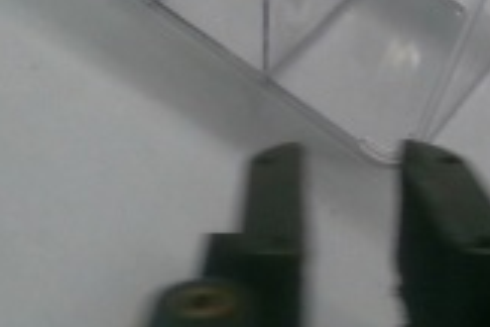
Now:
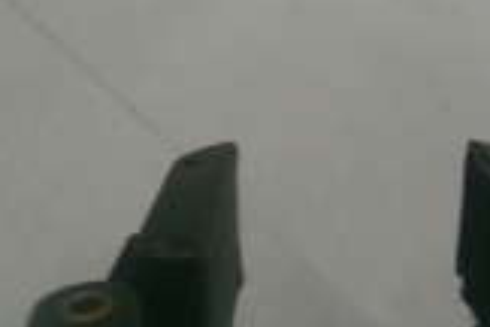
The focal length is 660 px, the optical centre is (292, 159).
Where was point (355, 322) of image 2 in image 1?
out of view
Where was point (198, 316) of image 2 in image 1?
on the gripper
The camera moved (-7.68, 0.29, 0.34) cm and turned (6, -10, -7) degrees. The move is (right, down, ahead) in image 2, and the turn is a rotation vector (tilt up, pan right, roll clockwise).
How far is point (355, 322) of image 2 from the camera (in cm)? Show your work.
In image 1: out of view, so can't triangulate
Estimated depth ~ 15.1 cm
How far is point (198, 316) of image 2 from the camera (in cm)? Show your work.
In image 1: it moves with the camera, so can't triangulate
Estimated depth ~ 7.6 cm
